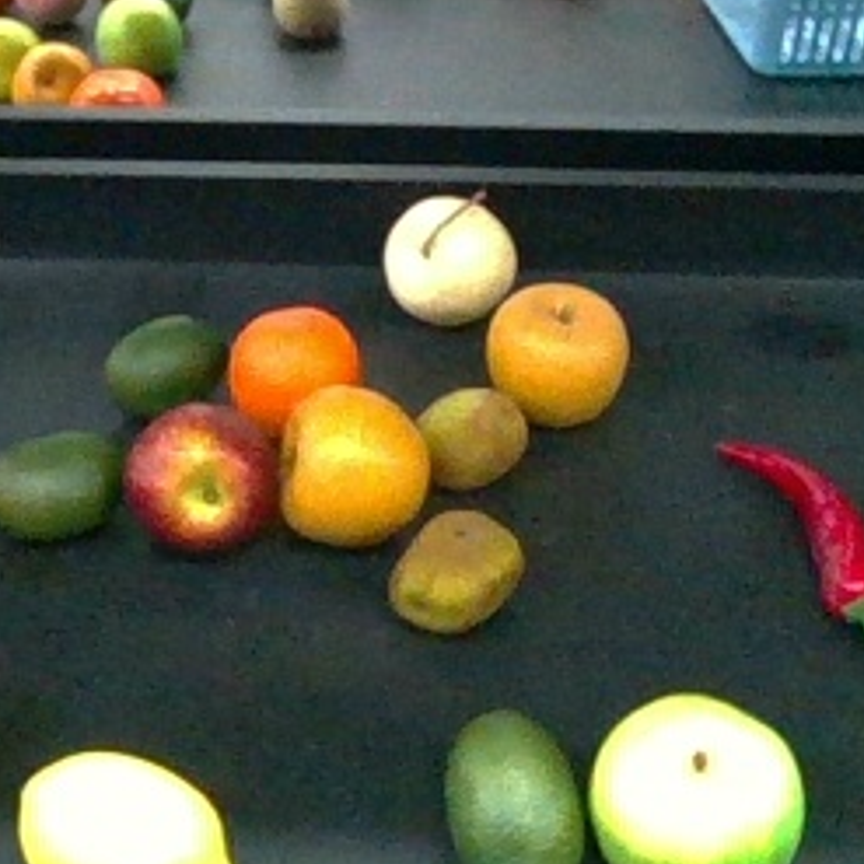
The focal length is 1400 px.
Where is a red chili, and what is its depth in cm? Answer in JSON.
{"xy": [813, 522], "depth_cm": 75.2}
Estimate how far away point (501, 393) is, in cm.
83.4
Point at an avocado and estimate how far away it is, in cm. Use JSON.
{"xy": [515, 809], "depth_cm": 56.0}
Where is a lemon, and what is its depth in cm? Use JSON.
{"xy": [124, 841], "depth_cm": 54.3}
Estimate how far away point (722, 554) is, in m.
0.75
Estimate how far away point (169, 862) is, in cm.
53.9
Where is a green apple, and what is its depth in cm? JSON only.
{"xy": [697, 806], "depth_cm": 54.1}
